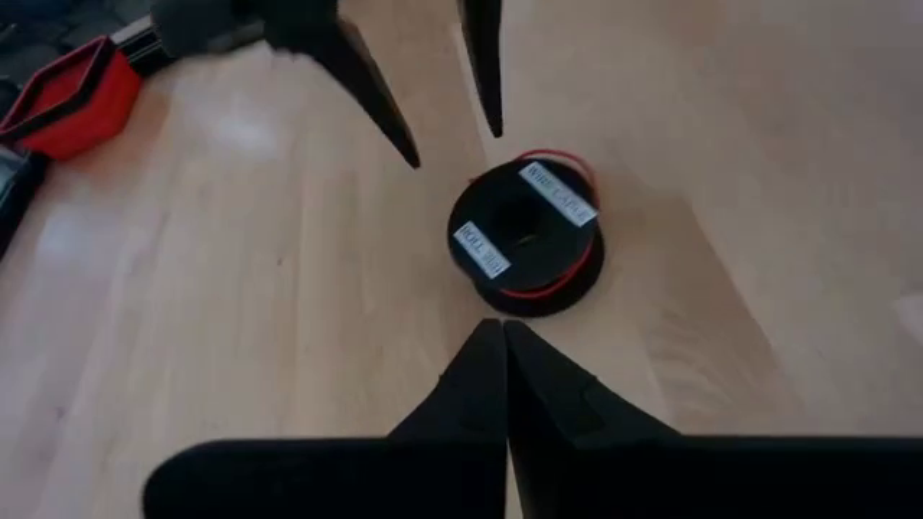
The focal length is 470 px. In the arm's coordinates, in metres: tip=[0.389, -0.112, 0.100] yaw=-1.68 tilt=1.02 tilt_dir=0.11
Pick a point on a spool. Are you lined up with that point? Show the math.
Spool: at (527, 247)
Going straight down, the gripper lands at: (575, 451)
Error right in the image ≈ -0.004 m
Error up in the image ≈ 0.076 m
Image right, in the arm's axes = (cos(yaw), sin(yaw)) = (cos(-1.68), sin(-1.68)) = (-0.109, -0.994)
Image up, in the arm's axes = (-sin(yaw), cos(yaw)) = (0.994, -0.109)
Move = error right · image right + error up · image up = -0.004 · (-0.109, -0.994) + 0.076 · (0.994, -0.109) = (0.076, -0.004) m
New position = tip + move = (0.389, -0.112) + (0.076, -0.004) = (0.465, -0.116) m
Length of the move = √(0.076² + (-0.004)²) = 0.076 m
Lined up (within 0.02 m)? 0.076 ≥ 0.02, so no
